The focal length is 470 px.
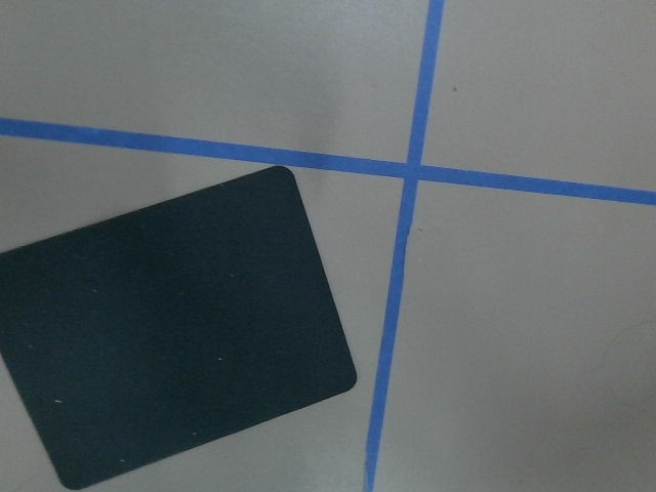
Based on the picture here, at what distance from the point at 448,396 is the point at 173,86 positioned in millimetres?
279

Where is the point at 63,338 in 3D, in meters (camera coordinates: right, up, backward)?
(-0.166, -0.059, -0.296)

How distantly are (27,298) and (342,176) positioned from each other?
0.688 feet

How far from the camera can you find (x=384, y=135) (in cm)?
30.7

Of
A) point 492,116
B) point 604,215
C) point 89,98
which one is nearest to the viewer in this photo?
point 89,98

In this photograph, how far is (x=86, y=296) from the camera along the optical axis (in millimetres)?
294

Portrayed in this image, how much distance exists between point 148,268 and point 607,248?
32.0 cm

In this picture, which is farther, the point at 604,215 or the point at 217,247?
the point at 604,215

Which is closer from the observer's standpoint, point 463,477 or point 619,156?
point 619,156

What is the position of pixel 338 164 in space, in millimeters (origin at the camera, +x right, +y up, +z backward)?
(7, 52, -305)

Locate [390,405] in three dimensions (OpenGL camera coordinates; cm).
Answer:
(4.4, -11.5, -33.7)

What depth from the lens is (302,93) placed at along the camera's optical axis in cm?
29.5

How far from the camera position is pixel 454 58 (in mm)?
306

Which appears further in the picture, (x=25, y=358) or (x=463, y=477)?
(x=463, y=477)

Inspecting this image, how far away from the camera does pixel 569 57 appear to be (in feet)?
1.04

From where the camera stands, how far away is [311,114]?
298mm

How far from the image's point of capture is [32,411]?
0.30 m

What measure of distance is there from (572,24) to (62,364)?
400 mm

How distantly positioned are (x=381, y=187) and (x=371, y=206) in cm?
1.4

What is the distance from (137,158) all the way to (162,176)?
0.02m

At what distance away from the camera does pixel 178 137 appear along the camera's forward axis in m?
0.29

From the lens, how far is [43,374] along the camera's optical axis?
0.30 m

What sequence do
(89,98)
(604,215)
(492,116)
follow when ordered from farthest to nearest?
(604,215), (492,116), (89,98)
